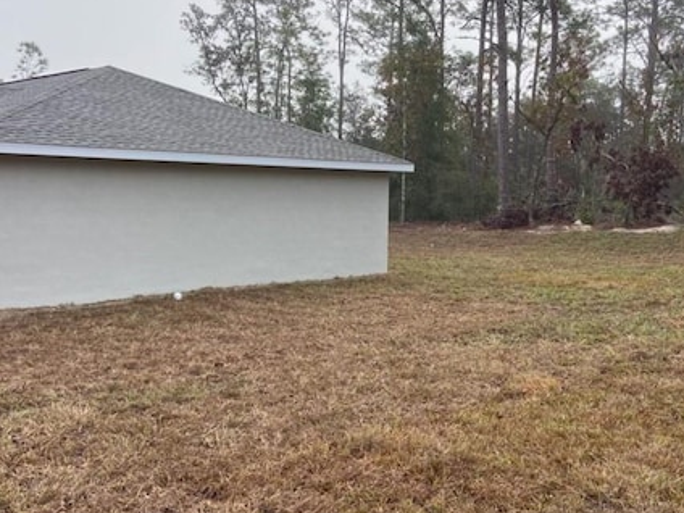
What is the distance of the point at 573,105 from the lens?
19.7 m

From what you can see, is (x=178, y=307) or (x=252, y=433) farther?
(x=178, y=307)

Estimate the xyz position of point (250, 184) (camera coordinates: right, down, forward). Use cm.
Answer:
(-127, -101, 956)

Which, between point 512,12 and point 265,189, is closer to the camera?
point 265,189

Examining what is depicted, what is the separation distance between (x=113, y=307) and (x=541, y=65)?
57.2ft

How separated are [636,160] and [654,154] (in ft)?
1.76

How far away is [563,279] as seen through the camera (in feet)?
33.9

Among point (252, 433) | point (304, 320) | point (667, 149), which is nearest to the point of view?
point (252, 433)

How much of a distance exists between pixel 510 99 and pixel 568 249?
1242 centimetres

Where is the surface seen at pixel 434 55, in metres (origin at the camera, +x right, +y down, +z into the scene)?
(3.04, -6.57, 21.80)

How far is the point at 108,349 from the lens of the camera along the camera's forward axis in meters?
6.08

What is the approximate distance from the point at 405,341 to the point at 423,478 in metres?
3.04

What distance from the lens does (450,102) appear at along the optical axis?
22.6 meters

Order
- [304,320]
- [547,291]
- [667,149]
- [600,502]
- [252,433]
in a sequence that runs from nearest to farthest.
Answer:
[600,502], [252,433], [304,320], [547,291], [667,149]

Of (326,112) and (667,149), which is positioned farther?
(326,112)

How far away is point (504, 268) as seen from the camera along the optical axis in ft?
38.9

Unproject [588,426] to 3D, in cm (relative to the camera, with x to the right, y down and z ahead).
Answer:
(144, 100, 387)

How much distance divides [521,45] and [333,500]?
23.2m

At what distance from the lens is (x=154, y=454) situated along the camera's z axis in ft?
12.1

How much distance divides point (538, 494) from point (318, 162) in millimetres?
7316

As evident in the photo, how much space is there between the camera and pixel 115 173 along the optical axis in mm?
8419

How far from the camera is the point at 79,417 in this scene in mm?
4265

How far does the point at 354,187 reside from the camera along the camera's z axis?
416 inches
